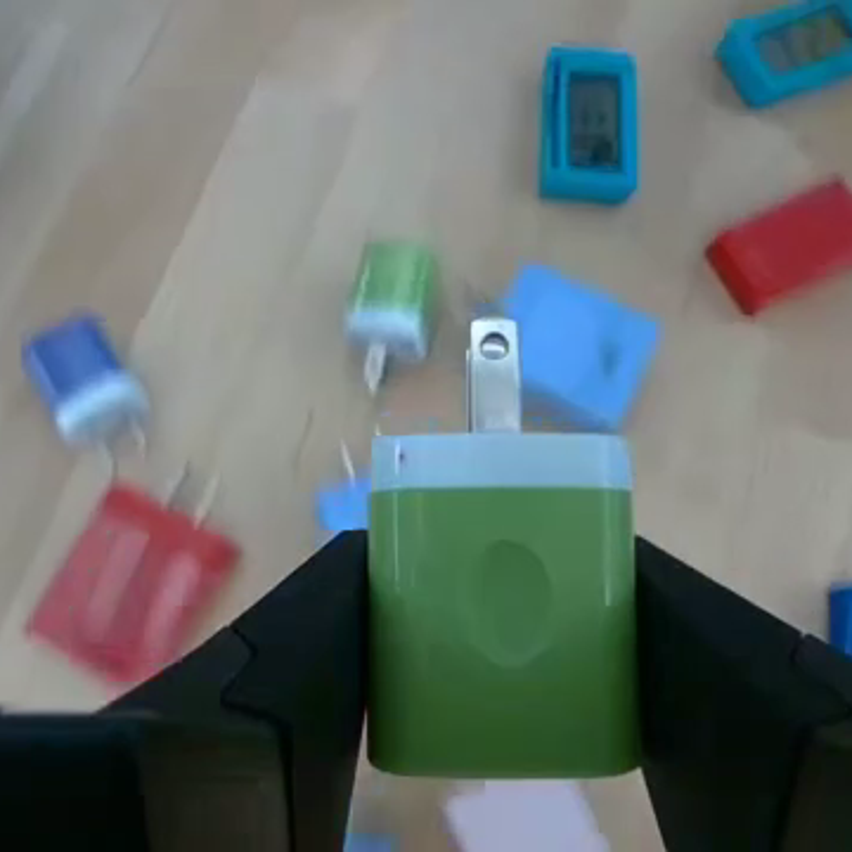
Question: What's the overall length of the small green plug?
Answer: 0.049 metres

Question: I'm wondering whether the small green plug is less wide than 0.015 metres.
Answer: no

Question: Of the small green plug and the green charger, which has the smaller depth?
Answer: the green charger

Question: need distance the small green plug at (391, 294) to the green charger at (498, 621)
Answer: 0.198 metres

